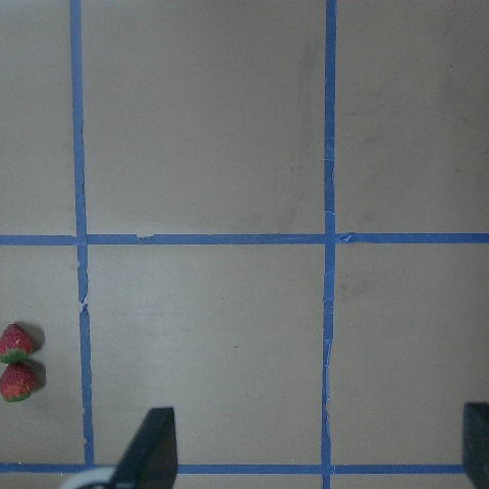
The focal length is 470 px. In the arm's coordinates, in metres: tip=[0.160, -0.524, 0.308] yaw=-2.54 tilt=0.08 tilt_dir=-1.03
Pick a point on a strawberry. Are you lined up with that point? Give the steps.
Strawberry: pixel (15, 346)
Spot straight below the gripper: (295, 296)
Gap right in the picture ≈ -0.268 m
Gap up in the picture ≈ -0.039 m
Picture right, in the arm's axes = (cos(yaw), sin(yaw)) = (cos(-2.54), sin(-2.54)) = (-0.824, -0.566)
Picture up, in the arm's axes = (-sin(yaw), cos(yaw)) = (0.566, -0.824)
Move = gap right × picture right + gap up × picture up = -0.268 × (-0.824, -0.566) + (-0.039) × (0.566, -0.824) = (0.199, 0.184) m
Goal = tip + move = (0.160, -0.524) + (0.199, 0.184) = (0.359, -0.340) m
Length of the move = √(0.199² + 0.184²) = 0.271 m
Lined up (within 0.02 m)? 0.271 ≥ 0.02, so no
